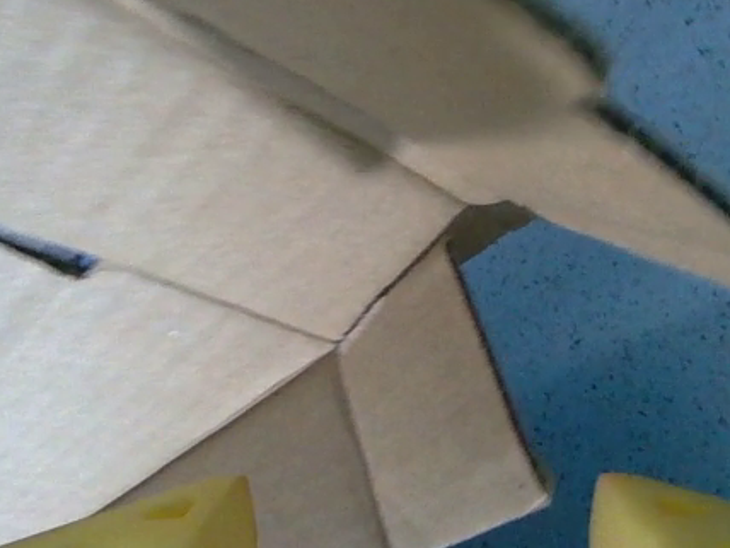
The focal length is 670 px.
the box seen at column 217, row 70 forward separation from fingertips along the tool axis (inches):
1
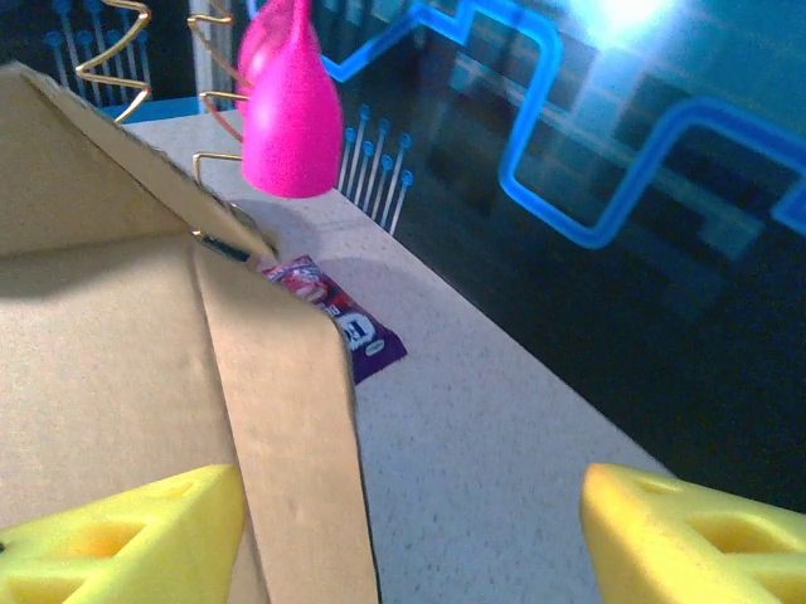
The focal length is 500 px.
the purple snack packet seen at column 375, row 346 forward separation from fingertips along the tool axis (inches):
14
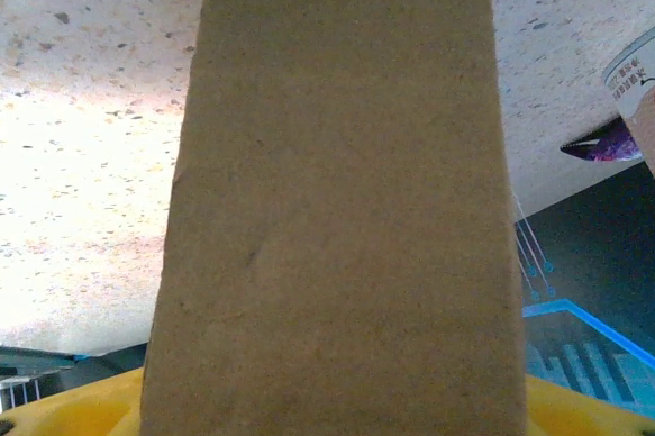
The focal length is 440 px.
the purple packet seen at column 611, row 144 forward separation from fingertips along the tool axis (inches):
9
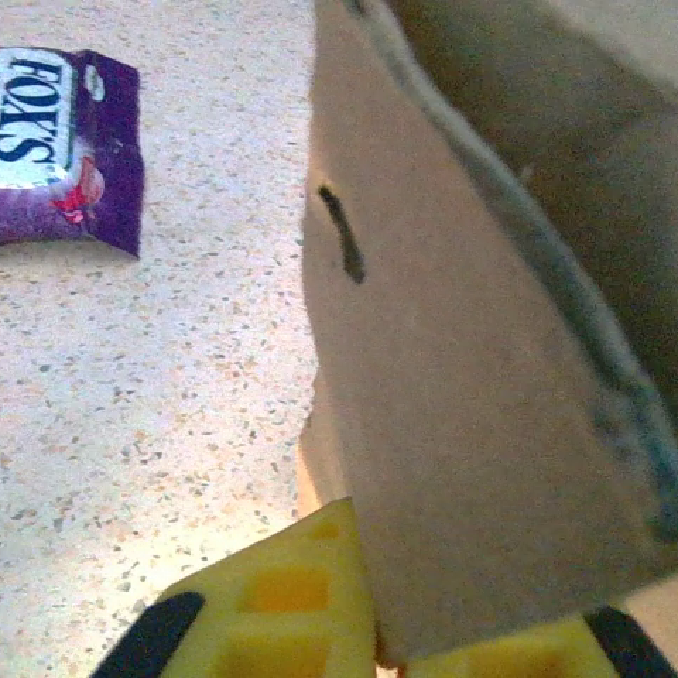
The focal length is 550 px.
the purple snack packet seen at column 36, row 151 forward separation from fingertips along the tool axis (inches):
6
